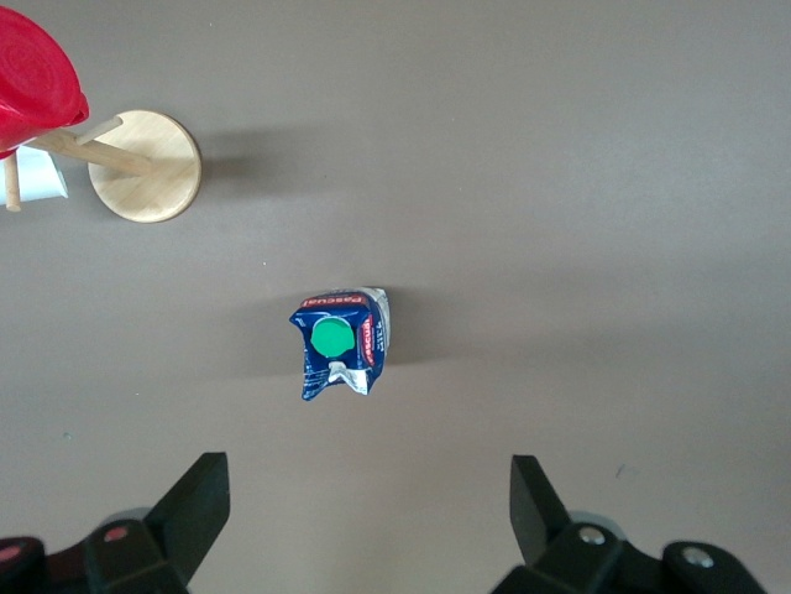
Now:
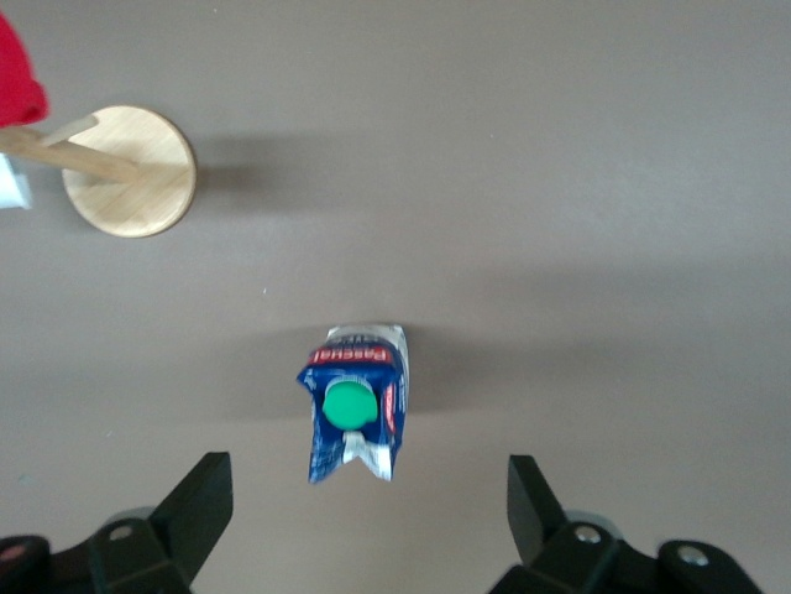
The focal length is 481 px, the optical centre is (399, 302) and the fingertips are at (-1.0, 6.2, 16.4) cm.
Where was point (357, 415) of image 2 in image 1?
[338, 344]
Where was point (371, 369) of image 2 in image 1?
[349, 310]
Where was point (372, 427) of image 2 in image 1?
[351, 353]
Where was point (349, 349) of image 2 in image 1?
[332, 297]
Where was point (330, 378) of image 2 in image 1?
[316, 317]
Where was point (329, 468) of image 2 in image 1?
[318, 388]
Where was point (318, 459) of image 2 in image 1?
[309, 380]
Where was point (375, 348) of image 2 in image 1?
[353, 296]
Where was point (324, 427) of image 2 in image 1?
[312, 356]
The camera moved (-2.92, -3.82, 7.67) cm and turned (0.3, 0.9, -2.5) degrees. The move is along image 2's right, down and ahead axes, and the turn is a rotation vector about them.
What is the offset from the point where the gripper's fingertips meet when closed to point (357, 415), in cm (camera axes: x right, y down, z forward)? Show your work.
In image 1: (338, 344)
Lens distortion: small
Without the rotation = (338, 344) rotated by (-0.3, -0.9, 2.5) degrees = (328, 344)
Disparity in y = 344 - 415 = -71 px
Pixels from centre = 344 - 302 = 42 px
Depth = (focal length * move down - pixels from centre * move ahead) / disparity = (481 * (-3.82) - 42 * 7.67) / (-71) = (-1837.42 - 322.14) / (-71) = -2159.56 / (-71) = 30.4 cm
Right of the camera = (x - centre x) * depth / focal length = (357 - 399) * 30.4 / 481 = -2.7 cm
Down from the camera = (y - centre y) * depth / focal length = (415 - 302) * 30.4 / 481 = 7.1 cm
Offset = (right, down, depth) - fingertips = (-2.7, 7.1, 30.4) - (-1.0, 6.2, 16.4) = (-1.7, 0.9, 14.0) cm
If I closed now, would that point be between the fingertips? no
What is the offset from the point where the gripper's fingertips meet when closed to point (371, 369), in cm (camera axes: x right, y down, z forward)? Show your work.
In image 1: (349, 310)
Lens distortion: small
Without the rotation = (349, 310) rotated by (-0.3, -0.9, 2.5) degrees = (341, 310)
Disparity in y = 310 - 369 = -59 px
Pixels from centre = 310 - 302 = 8 px
Depth = (focal length * move down - pixels from centre * move ahead) / disparity = (481 * (-3.82) - 8 * 7.67) / (-59) = (-1837.42 - 61.36) / (-59) = -1898.78 / (-59) = 32.2 cm
Right of the camera = (x - centre x) * depth / focal length = (371 - 399) * 32.2 / 481 = -1.9 cm
Down from the camera = (y - centre y) * depth / focal length = (369 - 302) * 32.2 / 481 = 4.5 cm
Offset = (right, down, depth) - fingertips = (-1.9, 4.5, 32.2) - (-1.0, 6.2, 16.4) = (-0.9, -1.7, 15.8) cm
If I closed now, would that point be between the fingertips? no
